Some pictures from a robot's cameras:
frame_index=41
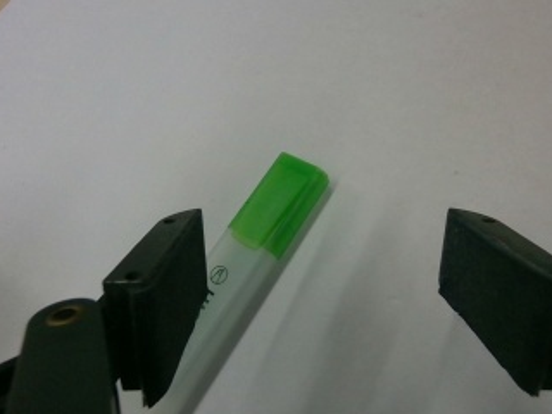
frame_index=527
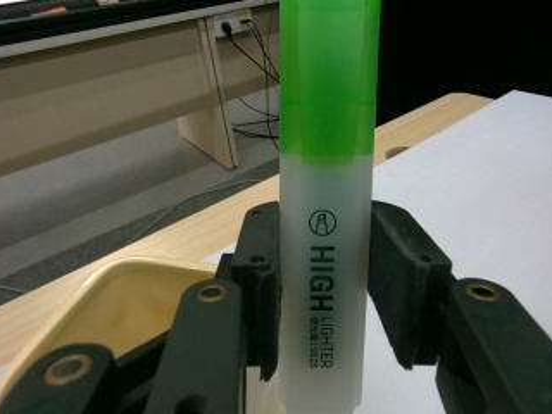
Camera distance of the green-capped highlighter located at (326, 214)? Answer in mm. 86
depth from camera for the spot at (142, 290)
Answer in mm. 181
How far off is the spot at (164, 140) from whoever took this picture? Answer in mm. 2286
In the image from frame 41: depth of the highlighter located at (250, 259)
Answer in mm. 142
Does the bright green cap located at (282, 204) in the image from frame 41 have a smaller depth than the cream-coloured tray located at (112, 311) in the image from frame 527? yes
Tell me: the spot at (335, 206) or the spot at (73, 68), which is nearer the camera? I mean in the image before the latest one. spot at (335, 206)
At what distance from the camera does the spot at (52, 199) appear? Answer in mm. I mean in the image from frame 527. 1862
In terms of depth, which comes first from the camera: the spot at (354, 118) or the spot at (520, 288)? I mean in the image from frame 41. spot at (520, 288)
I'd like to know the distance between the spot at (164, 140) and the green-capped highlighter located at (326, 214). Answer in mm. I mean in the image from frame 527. 2337
